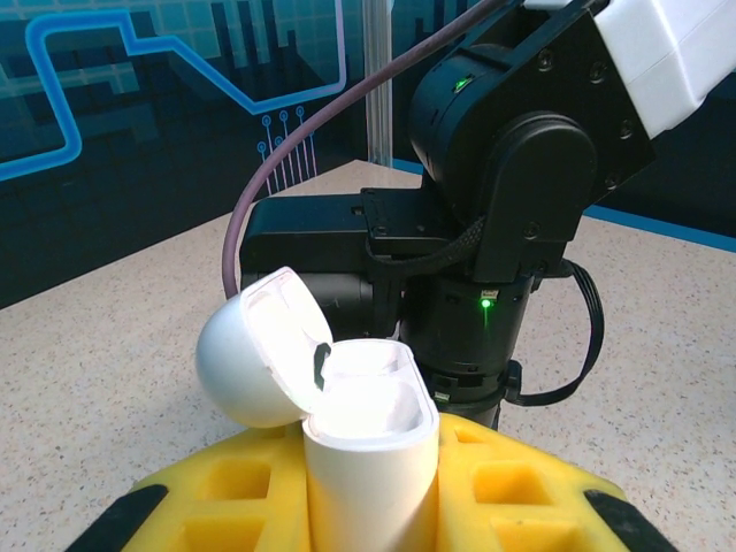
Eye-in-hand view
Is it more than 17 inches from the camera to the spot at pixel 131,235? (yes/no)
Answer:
yes
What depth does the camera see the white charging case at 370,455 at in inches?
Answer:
2.3 inches
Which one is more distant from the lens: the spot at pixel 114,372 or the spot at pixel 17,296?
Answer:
the spot at pixel 17,296
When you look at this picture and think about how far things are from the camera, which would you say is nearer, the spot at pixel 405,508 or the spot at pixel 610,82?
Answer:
the spot at pixel 405,508
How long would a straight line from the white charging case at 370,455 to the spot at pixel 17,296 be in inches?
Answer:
25.4 inches
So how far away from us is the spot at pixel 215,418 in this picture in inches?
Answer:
14.9 inches
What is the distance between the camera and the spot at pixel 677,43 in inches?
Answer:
5.2 inches
